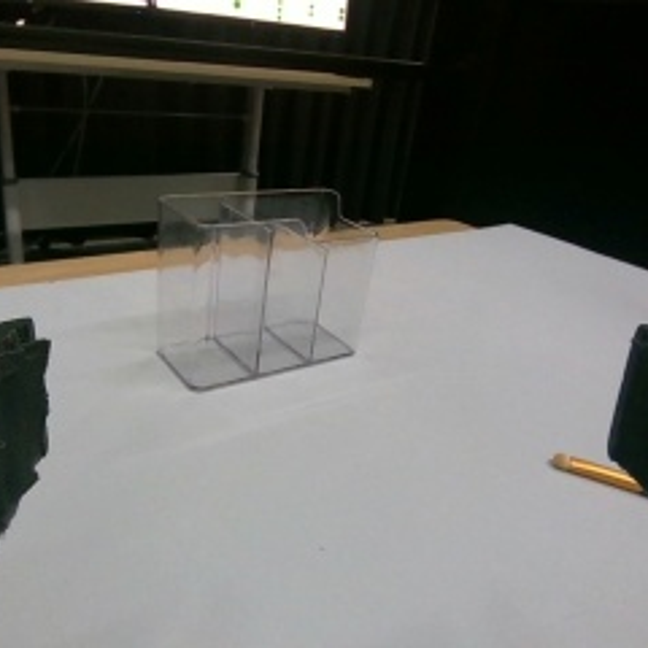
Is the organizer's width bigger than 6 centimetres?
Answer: yes
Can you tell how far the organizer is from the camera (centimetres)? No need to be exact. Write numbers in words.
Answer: thirty-three centimetres
